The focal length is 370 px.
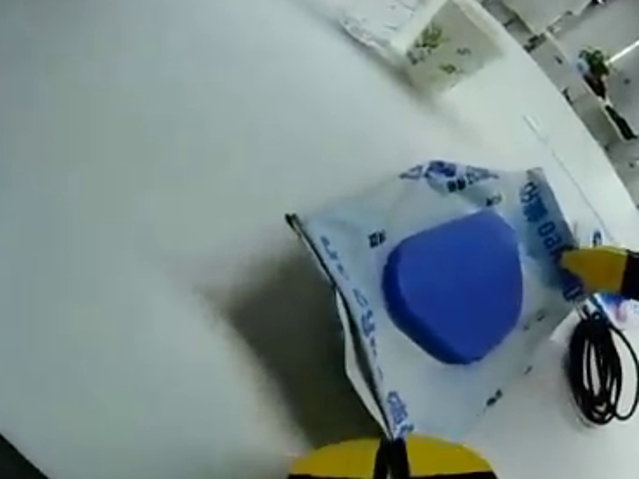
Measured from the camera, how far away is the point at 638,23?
3.339 metres

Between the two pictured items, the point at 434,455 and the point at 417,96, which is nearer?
the point at 434,455

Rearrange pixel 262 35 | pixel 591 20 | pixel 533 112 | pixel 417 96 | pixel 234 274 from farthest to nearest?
pixel 591 20 > pixel 533 112 > pixel 417 96 > pixel 262 35 > pixel 234 274

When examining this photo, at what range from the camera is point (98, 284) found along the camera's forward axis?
0.388ft

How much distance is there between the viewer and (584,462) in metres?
0.199

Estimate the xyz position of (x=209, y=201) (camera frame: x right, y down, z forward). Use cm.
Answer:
(-4.8, -1.7, 15.6)

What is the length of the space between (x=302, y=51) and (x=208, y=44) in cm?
7.2

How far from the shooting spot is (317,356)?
0.484 ft

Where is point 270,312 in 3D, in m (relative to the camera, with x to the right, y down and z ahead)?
(-0.020, 0.029, 0.147)

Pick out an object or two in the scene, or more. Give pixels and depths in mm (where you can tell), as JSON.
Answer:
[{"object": "wipes pack", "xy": [444, 283], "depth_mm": 163}, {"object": "coiled black cable", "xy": [601, 368]}, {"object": "white table", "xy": [101, 190], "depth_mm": 133}, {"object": "paper cup", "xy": [450, 39], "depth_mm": 252}]

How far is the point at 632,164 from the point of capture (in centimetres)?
228.9

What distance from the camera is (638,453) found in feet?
0.840

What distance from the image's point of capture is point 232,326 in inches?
5.39

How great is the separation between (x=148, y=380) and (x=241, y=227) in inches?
2.93

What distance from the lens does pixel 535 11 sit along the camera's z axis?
1.942 m

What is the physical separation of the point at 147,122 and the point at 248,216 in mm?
69

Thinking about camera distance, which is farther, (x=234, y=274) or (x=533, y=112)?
(x=533, y=112)

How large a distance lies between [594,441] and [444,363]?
0.735 ft
